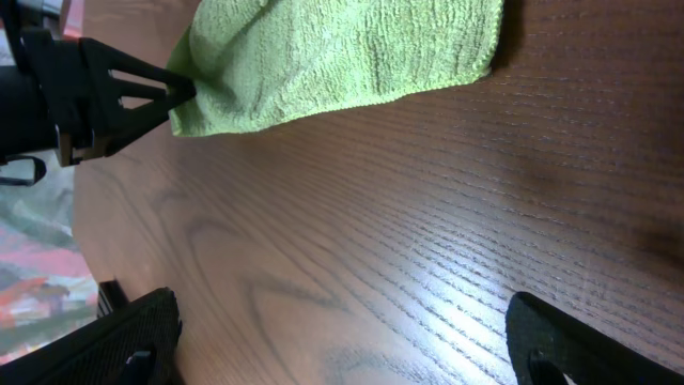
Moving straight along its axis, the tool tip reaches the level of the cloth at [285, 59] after 17 cm.
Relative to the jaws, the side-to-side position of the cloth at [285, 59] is 4 cm left.
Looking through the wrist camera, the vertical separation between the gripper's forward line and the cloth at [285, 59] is 6 cm up.
